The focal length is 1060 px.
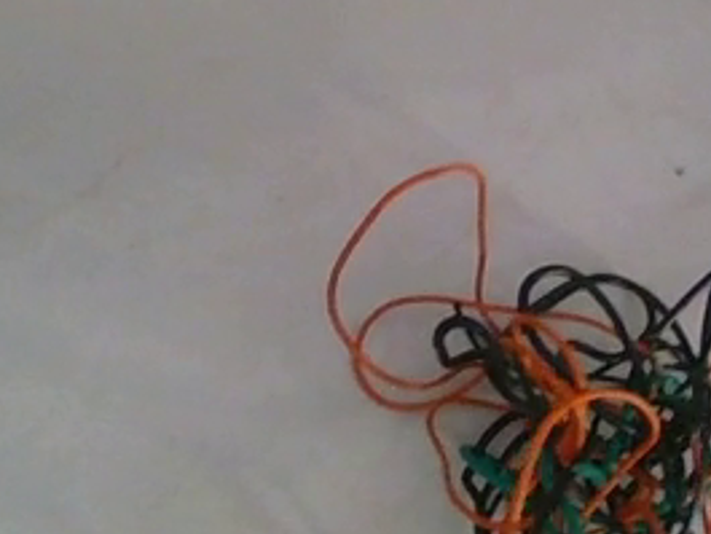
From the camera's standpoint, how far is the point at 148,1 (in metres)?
0.292

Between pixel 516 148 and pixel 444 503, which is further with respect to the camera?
pixel 516 148

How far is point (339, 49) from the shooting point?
0.298m

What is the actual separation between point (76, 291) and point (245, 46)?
0.079 m

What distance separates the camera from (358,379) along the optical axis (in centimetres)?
28.2

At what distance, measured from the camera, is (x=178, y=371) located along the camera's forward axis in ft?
0.904

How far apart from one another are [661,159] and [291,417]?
132 millimetres

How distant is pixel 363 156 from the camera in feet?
0.963

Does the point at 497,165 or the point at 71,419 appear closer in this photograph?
the point at 71,419

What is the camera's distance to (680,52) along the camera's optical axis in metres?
0.315

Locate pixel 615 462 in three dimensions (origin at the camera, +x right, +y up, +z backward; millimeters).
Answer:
(67, -50, -268)

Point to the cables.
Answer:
(580,414)

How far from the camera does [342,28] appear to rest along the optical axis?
0.983ft

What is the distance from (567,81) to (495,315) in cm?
7.5

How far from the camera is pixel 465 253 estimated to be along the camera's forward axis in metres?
0.293

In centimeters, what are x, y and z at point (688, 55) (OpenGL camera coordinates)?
(10.3, 6.6, -31.5)

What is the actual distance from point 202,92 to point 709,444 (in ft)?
0.547

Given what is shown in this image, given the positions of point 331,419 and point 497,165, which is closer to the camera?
point 331,419
